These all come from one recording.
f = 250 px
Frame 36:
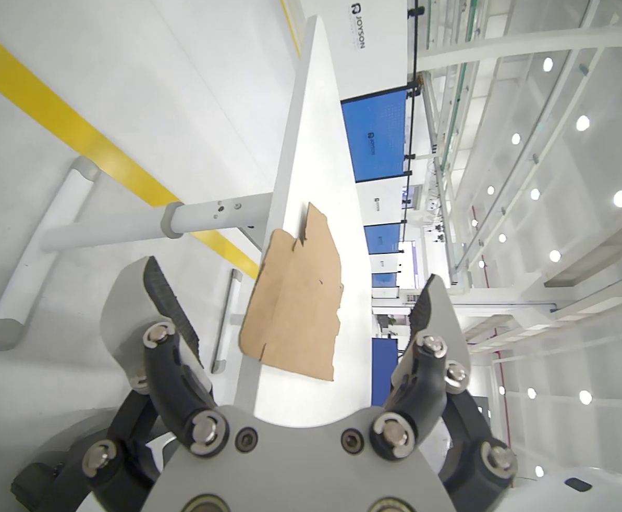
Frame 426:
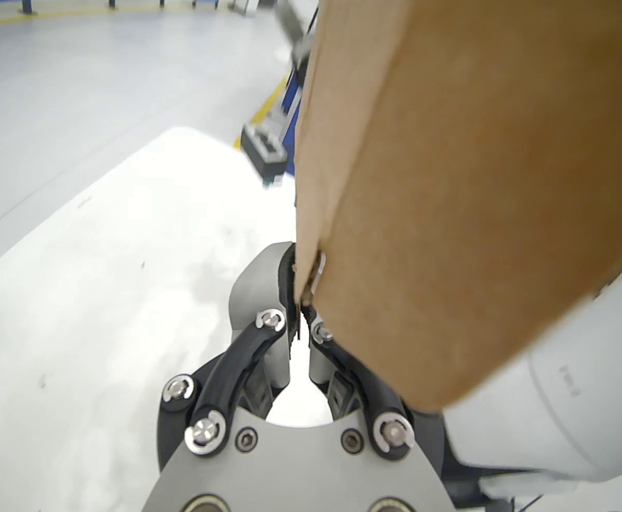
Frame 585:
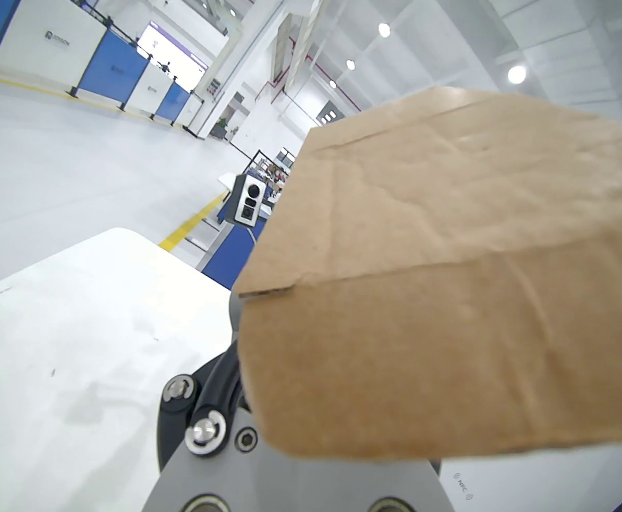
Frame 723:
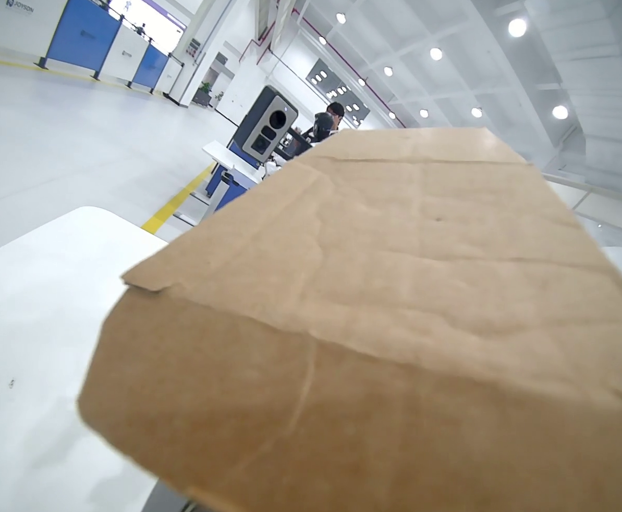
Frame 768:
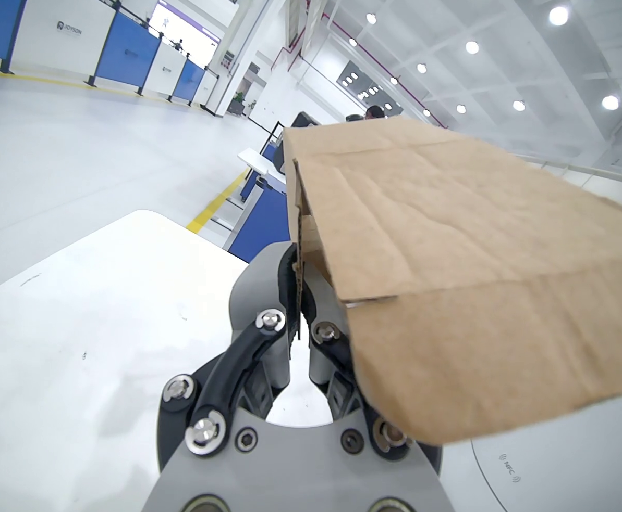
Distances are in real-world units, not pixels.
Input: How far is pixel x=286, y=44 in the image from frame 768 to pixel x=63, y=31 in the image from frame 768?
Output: Just about 518.8 centimetres.
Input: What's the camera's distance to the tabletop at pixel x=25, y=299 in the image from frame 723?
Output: Estimated at 29.7 centimetres.
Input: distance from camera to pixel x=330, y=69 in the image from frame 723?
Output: Somewhere near 563.7 centimetres.
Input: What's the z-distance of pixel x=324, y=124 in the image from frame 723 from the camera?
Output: Close to 238.1 centimetres.
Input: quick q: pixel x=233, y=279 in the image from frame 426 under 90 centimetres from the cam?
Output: Yes.
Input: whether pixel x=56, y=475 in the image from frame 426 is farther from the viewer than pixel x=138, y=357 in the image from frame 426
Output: No.
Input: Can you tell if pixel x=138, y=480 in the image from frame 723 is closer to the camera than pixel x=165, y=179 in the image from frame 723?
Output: Yes.
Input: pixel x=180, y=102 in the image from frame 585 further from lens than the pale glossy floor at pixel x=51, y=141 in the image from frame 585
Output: Yes.
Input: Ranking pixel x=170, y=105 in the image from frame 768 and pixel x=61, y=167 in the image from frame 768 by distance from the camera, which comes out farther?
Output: The farther one is pixel x=170, y=105 in the image from frame 768.
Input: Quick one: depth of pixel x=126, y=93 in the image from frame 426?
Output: 190.2 centimetres.
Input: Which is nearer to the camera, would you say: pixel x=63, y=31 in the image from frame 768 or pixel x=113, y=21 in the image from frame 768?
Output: Pretty sure it's pixel x=63, y=31 in the image from frame 768.
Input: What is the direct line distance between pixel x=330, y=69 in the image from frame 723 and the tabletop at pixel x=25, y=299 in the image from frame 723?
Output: The distance is about 687.3 centimetres.
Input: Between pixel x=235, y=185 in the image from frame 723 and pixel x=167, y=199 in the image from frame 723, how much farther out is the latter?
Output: About 132.5 centimetres.
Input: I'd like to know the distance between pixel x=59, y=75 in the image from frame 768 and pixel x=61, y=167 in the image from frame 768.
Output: Around 256.5 centimetres.
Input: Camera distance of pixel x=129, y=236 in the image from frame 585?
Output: I'd say 60.7 centimetres.
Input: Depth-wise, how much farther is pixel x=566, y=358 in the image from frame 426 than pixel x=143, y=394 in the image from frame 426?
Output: Around 7.5 centimetres, I think.
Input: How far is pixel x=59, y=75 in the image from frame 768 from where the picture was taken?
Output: It's roughly 287.8 centimetres from the lens.
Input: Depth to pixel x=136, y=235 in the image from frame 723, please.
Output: Close to 55.5 centimetres.
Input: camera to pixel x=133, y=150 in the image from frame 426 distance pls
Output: It's 153.4 centimetres away.
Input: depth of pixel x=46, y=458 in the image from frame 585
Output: Looks like 20.7 centimetres.
